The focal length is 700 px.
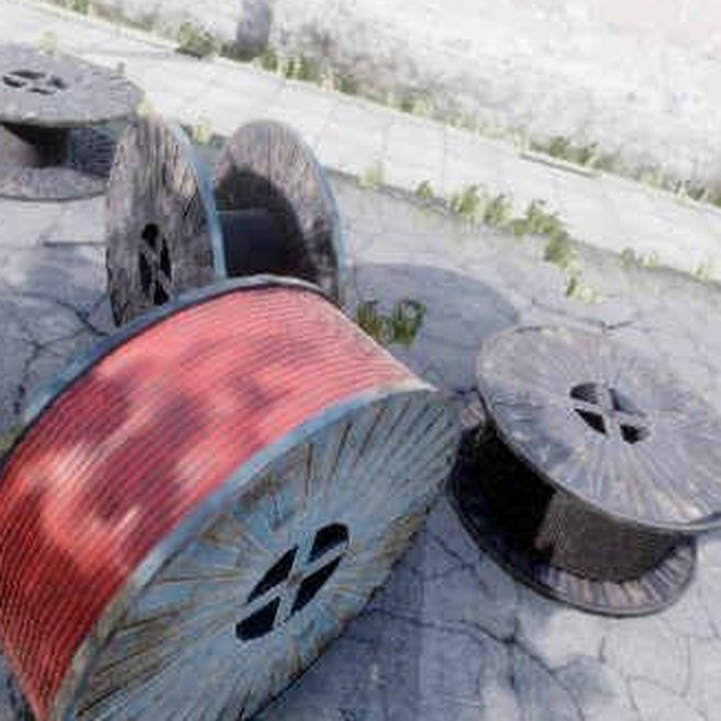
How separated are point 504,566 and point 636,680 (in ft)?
3.29

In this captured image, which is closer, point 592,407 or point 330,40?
point 592,407

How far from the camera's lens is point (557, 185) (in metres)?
11.5

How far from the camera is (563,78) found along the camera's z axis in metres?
12.0

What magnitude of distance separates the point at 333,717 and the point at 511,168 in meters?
9.54

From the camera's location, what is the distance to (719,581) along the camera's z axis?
5472mm

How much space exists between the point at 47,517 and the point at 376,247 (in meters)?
5.91

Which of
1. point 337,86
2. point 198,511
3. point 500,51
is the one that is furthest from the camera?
point 337,86

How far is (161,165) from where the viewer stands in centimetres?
452

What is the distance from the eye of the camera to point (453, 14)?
11.5 metres

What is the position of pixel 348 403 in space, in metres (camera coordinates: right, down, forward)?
(-0.04, 0.14, 2.73)

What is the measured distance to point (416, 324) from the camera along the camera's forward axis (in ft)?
22.2

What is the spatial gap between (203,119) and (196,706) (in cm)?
746

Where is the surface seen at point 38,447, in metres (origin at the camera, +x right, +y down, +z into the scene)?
(-1.19, 0.29, 2.83)

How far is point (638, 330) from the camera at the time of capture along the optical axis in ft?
26.9

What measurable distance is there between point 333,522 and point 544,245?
696 centimetres

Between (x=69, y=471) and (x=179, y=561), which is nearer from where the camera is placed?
(x=179, y=561)

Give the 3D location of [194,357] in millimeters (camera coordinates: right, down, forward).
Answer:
(-640, -40, 2853)

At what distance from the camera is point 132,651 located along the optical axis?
106 inches

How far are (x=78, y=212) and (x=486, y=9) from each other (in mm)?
8129

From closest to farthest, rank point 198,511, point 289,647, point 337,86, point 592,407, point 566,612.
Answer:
point 198,511 < point 289,647 < point 566,612 < point 592,407 < point 337,86

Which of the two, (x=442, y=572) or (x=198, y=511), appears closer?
(x=198, y=511)

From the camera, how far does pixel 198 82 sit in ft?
36.1
